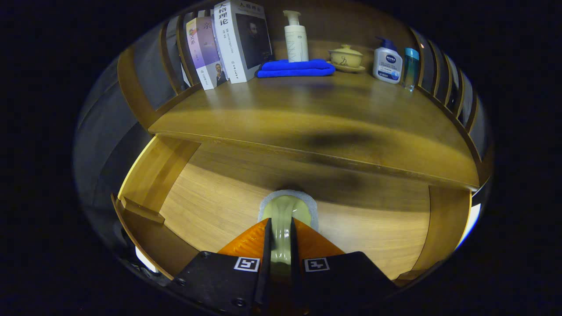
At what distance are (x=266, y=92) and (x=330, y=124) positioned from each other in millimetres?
108

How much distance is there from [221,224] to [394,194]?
27.0cm

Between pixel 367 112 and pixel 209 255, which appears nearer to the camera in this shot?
pixel 209 255

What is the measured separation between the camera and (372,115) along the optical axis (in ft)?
0.384

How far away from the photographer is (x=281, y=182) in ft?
0.692

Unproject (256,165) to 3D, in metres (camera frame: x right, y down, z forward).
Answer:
(-0.046, 0.003, 0.234)

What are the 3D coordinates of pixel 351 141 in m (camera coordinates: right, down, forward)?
(0.050, -0.019, 0.098)

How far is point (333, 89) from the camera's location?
0.158 metres

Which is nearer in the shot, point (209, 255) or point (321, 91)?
point (209, 255)

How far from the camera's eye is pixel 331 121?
0.377 ft

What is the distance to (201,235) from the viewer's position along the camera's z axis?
0.168 m

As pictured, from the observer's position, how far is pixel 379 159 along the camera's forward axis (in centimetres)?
8.7

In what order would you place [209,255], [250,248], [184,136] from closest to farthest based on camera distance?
[209,255]
[250,248]
[184,136]

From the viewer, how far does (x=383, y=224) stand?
0.152 m

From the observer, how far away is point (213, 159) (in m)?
0.251

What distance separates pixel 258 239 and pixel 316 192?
0.121m

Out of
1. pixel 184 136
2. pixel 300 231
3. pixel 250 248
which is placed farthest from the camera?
pixel 184 136

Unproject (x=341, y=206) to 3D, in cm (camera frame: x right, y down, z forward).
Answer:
(7.8, 6.7, 18.0)

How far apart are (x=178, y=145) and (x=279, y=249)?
269 millimetres

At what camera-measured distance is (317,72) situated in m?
0.189

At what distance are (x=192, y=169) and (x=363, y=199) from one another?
0.306 m

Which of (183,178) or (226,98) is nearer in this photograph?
(226,98)

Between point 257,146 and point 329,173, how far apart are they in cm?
14.1
